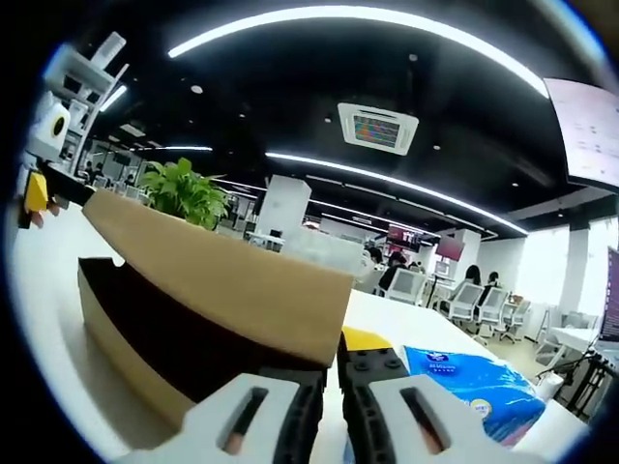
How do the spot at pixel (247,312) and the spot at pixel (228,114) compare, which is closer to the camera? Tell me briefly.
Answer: Going with the spot at pixel (247,312).
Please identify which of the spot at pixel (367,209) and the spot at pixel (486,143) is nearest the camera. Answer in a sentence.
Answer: The closer one is the spot at pixel (486,143).
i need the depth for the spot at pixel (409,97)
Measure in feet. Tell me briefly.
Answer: 5.5 feet.
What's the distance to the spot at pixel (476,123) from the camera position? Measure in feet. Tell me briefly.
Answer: Looks like 5.2 feet.
